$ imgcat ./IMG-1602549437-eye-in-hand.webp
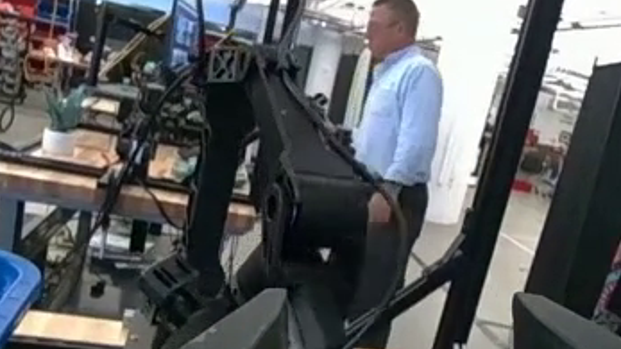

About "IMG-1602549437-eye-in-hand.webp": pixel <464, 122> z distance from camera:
5.09 meters
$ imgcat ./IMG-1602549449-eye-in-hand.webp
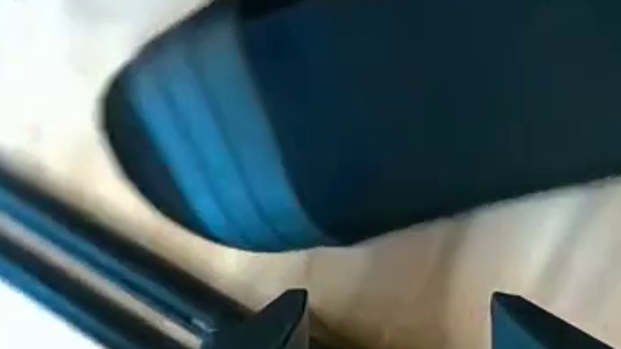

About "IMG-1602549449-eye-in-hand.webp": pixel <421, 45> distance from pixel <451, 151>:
0.03 meters
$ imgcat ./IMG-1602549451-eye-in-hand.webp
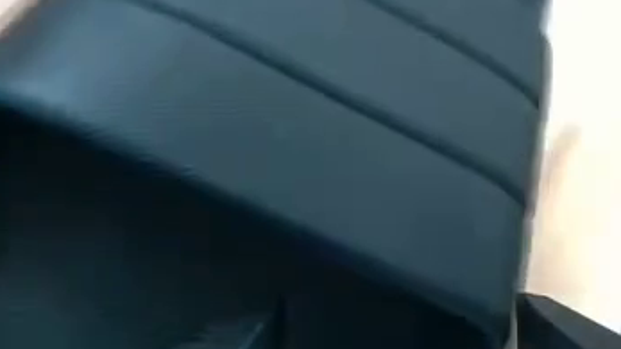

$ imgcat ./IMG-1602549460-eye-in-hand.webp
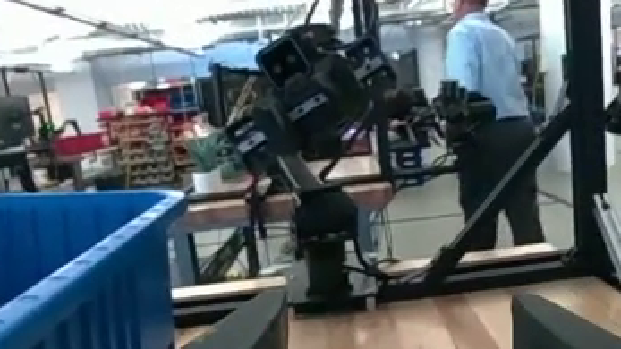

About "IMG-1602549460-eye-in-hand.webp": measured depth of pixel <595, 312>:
0.64 meters
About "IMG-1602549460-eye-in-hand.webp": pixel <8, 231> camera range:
0.60 meters
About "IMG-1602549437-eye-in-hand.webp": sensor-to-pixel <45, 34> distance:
5.24 meters
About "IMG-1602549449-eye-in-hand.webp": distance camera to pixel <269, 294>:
0.28 meters
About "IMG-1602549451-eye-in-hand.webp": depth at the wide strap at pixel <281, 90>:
0.10 meters
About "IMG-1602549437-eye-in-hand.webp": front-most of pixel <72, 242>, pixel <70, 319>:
pixel <70, 319>
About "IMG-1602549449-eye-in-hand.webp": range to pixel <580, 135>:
0.17 meters
